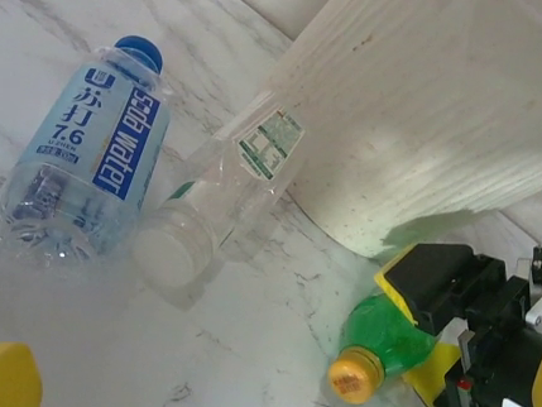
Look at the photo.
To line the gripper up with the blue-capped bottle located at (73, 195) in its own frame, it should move 90 millimeters to the left and 21 millimeters down.
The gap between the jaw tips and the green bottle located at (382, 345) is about 237 millimeters.
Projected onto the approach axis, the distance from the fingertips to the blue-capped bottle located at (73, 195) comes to 115 millimeters.
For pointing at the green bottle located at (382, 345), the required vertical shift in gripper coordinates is down.
